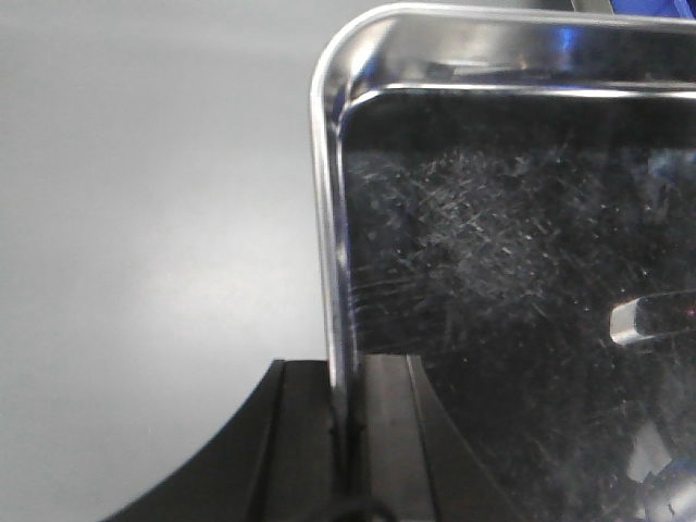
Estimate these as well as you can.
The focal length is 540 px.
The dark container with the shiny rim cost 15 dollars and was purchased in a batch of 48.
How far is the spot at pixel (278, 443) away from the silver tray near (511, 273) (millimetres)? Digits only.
97

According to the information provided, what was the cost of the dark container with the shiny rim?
15 dollars

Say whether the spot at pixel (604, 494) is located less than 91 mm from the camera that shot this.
Nope

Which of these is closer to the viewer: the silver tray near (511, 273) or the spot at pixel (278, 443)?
spot at pixel (278, 443)

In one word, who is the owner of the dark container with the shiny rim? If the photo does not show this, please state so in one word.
Unknown

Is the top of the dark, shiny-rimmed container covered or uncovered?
Uncovered

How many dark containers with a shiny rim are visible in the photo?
One

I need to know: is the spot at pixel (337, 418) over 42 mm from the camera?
Yep

